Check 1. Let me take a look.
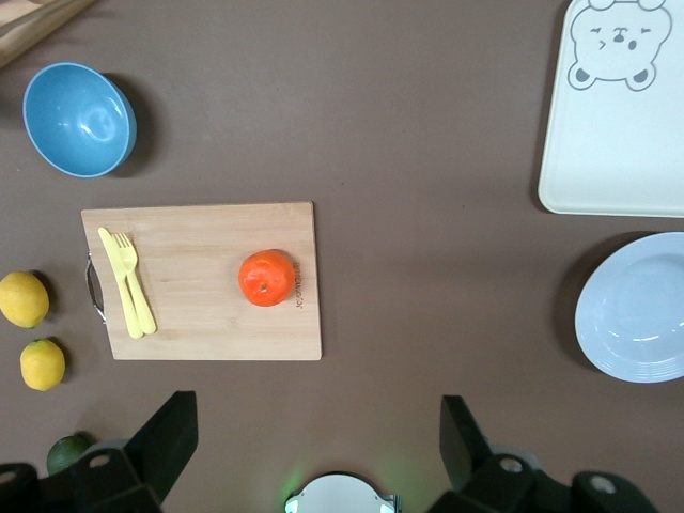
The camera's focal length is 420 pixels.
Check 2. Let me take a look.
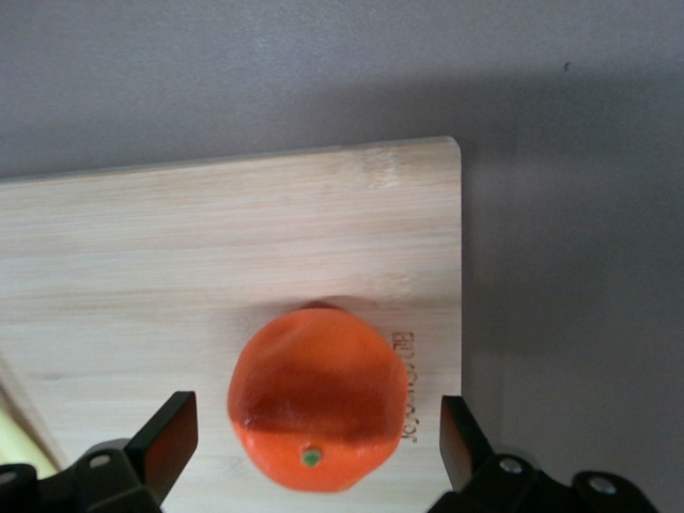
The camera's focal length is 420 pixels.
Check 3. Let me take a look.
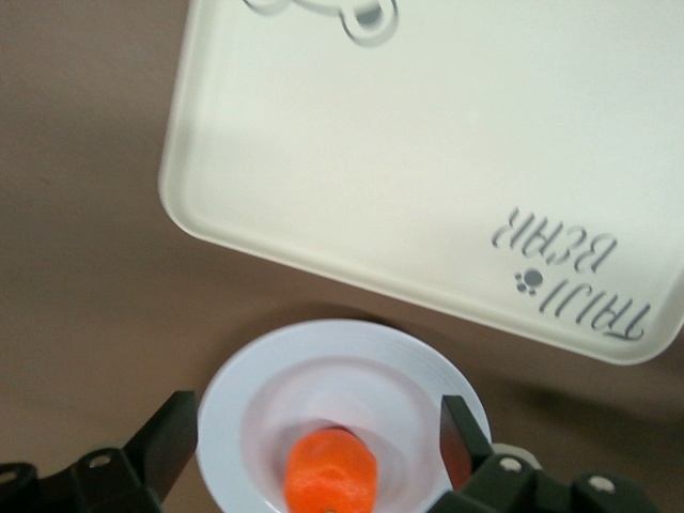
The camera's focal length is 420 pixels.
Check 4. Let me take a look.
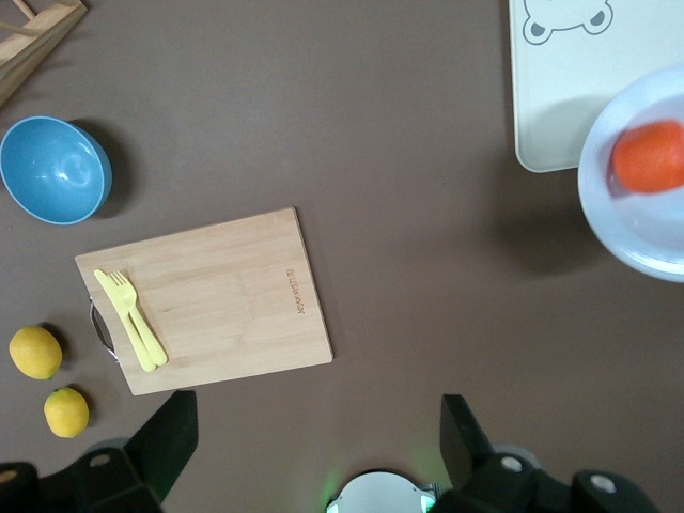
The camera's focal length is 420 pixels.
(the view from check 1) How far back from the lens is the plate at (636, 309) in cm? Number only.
58.5
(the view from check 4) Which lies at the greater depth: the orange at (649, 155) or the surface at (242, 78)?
surface at (242, 78)
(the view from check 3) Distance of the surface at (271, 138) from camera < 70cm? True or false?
True.
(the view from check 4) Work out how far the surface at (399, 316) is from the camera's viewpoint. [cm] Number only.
61.5
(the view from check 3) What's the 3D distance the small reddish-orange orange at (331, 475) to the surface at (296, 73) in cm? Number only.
27.8
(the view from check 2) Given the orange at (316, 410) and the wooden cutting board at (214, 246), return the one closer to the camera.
orange
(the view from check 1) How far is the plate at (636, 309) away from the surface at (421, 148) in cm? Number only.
38.5
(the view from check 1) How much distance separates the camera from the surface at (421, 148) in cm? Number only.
54.5
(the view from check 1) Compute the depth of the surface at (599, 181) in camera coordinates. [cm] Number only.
54.3
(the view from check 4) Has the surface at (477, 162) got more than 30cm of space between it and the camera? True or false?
True.
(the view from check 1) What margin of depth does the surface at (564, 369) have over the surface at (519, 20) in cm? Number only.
13.0
